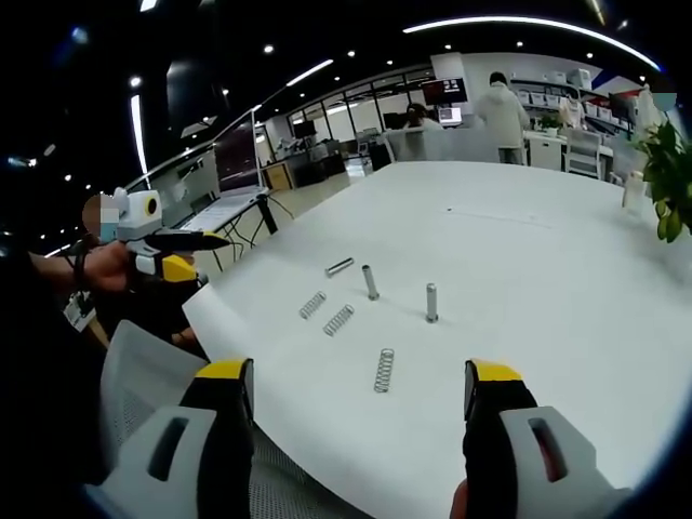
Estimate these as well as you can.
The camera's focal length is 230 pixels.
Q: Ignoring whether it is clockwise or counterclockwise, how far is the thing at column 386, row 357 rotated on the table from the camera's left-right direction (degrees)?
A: 76
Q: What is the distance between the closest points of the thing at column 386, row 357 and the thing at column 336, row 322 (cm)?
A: 8.0
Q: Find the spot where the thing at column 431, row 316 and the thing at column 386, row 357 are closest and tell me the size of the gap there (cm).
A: 6.1
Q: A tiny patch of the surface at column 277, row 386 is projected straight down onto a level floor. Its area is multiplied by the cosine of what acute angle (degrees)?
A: 0
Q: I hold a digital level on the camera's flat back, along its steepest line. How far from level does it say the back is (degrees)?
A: 59
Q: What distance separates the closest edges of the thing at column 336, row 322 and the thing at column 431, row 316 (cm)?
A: 11.2
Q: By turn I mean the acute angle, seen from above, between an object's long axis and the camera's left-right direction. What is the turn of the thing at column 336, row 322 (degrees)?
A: 46
